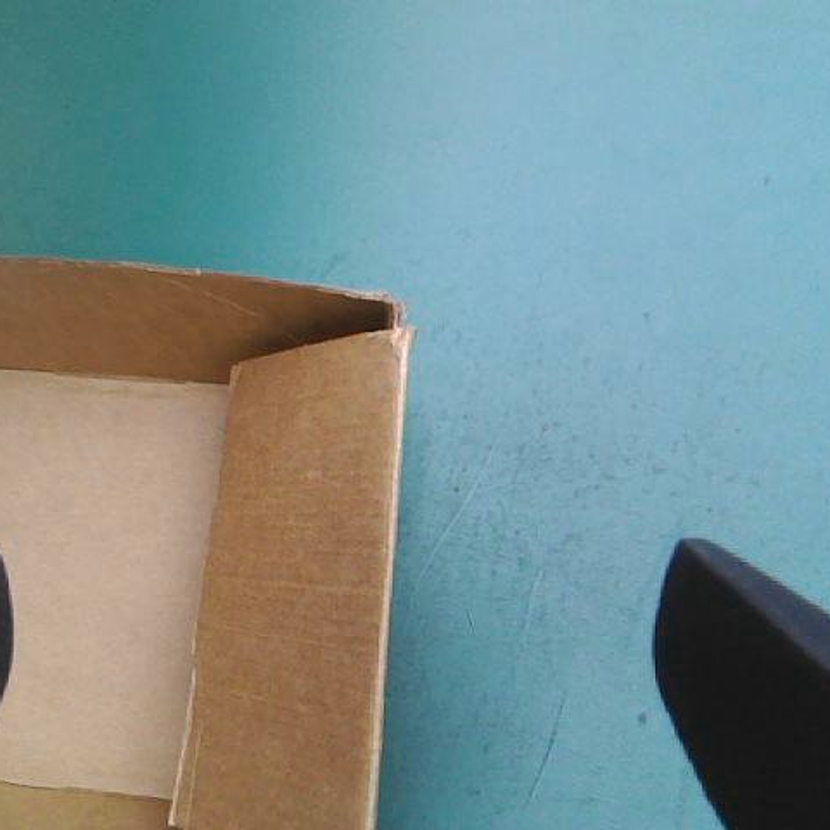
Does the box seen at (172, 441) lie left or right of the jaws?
left

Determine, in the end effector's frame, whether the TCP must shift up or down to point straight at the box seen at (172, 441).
down

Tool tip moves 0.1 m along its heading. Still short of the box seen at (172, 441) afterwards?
yep

